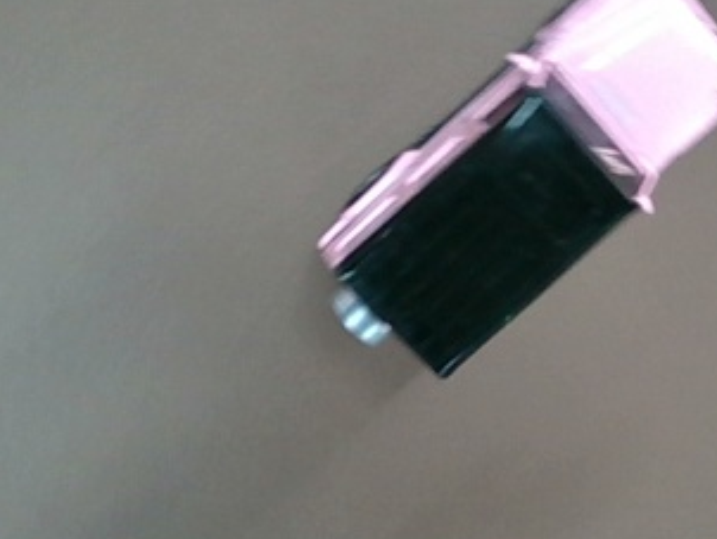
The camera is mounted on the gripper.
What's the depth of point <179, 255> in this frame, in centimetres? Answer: The depth is 29.1 cm.
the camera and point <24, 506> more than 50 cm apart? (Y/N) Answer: N.
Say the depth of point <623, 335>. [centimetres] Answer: Close to 29.3 cm.
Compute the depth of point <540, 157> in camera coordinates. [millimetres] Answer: Estimated at 235 mm.
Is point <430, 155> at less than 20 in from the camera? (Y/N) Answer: Y.
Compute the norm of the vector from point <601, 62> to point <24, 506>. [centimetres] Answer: Approximately 22.9 cm.
